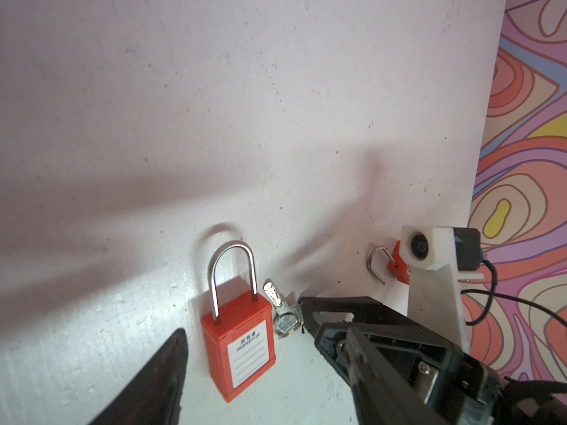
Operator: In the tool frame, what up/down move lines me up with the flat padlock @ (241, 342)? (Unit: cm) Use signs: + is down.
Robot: 3.7
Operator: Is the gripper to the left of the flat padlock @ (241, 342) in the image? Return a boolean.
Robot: False
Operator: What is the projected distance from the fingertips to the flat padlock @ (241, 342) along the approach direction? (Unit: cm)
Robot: 2.8
